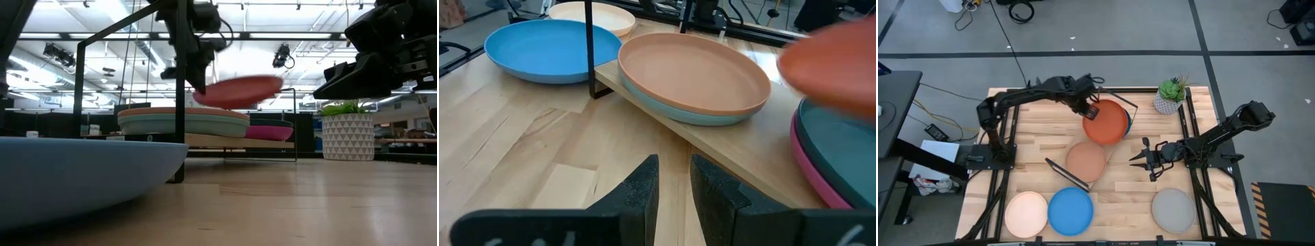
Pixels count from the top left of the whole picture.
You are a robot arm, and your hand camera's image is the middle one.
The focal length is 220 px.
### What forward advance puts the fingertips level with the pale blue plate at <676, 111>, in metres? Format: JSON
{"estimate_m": 0.108}

